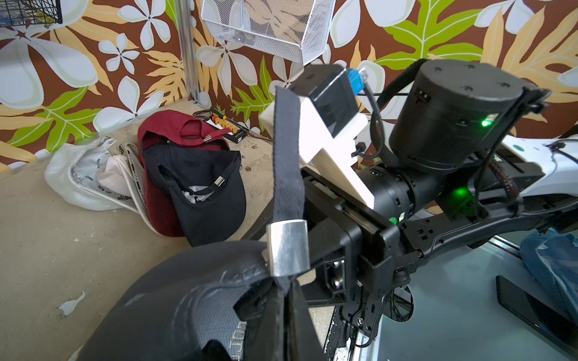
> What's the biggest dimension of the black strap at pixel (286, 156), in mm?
54 mm
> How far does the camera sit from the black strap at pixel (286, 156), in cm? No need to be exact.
9 cm
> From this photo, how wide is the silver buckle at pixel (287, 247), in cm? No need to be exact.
2 cm
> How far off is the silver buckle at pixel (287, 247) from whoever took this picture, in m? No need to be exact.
0.09 m
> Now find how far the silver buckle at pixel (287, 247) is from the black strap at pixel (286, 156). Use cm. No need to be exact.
4 cm
